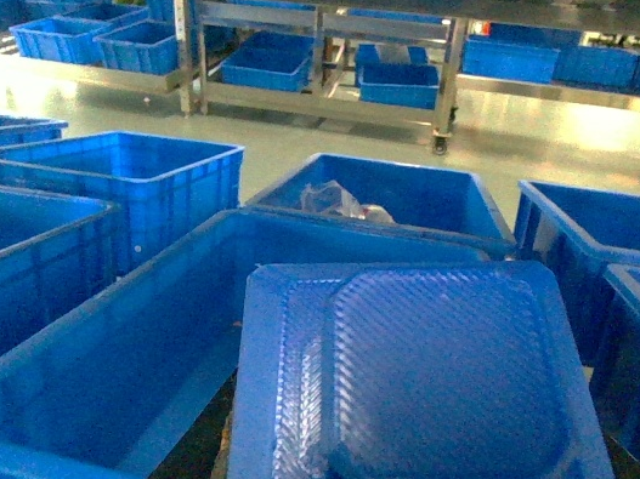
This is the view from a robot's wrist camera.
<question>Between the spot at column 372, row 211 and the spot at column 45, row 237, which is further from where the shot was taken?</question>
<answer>the spot at column 372, row 211</answer>
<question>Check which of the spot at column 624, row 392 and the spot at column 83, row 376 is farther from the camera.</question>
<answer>the spot at column 624, row 392</answer>
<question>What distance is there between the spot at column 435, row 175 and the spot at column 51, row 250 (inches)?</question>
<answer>28.5 inches</answer>
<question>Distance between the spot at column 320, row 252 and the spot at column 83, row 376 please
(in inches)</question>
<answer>12.7 inches</answer>
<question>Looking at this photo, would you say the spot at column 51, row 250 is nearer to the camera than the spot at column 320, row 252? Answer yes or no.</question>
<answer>yes</answer>
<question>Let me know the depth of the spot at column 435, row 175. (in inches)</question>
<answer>39.5 inches</answer>
